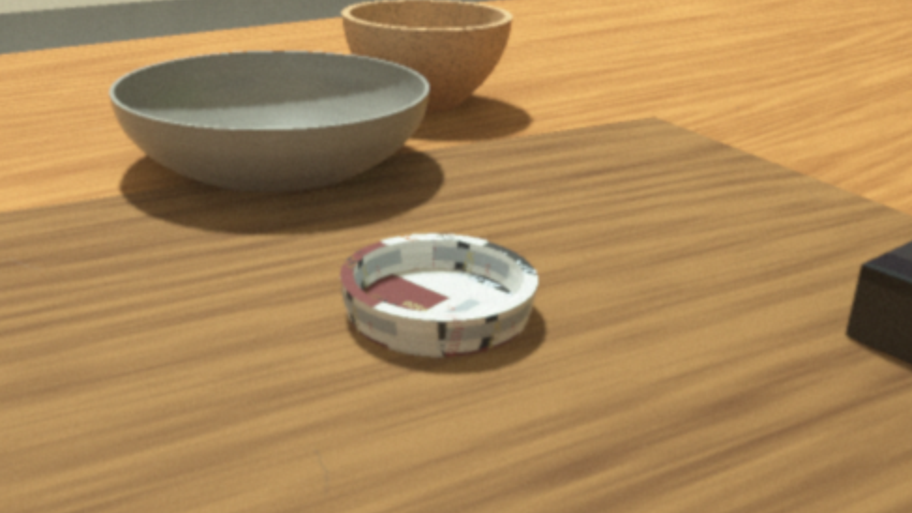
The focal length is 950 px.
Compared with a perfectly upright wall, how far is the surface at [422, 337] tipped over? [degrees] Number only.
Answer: 10
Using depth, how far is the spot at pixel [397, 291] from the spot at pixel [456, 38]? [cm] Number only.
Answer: 18.3
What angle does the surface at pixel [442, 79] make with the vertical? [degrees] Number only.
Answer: 31
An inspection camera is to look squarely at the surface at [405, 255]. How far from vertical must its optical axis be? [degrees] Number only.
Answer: 82
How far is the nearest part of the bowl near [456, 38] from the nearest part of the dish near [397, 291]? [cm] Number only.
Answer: 15.7
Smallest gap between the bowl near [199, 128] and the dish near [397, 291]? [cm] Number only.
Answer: 5.7
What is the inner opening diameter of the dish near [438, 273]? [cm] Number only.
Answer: 4.8
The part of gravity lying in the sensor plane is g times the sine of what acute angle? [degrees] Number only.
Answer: 66
